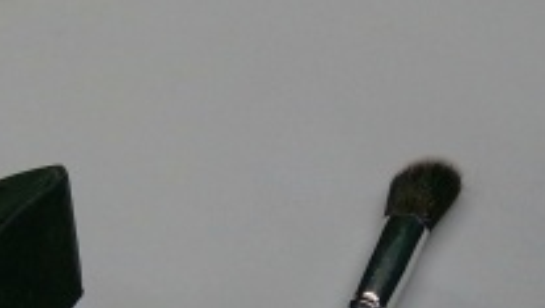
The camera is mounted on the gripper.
[request] Give me the depth of pixel (154, 261). Reply in plain English.
[reply] The depth is 0.195 m.
[request] So how far is pixel (248, 80) from pixel (43, 56)? Reply in plain English.
[reply] Roughly 0.120 m.
[request] Check whether the distance from the camera to pixel (43, 56) exceeds 0.8 m. Return a boolean.
[reply] false
[request] From the camera's point of view, which is nearer: pixel (359, 222) or pixel (61, 43)? Reply in plain English.
[reply] It's pixel (359, 222).
[request] Using depth, how far is pixel (61, 43) from pixel (359, 222)? Reply in plain English.
[reply] 0.219 m
[request] What's the range from the camera to pixel (248, 80)? Reply in plain English.
[reply] That's 0.292 m.
[request] Tell me how far into the scene pixel (148, 280) sits, measured from the camera. Reply in plain English.
[reply] It's 0.189 m away.
[request] distance from pixel (148, 280) to pixel (319, 75)? Reply in plain English.
[reply] Straight line: 0.147 m.
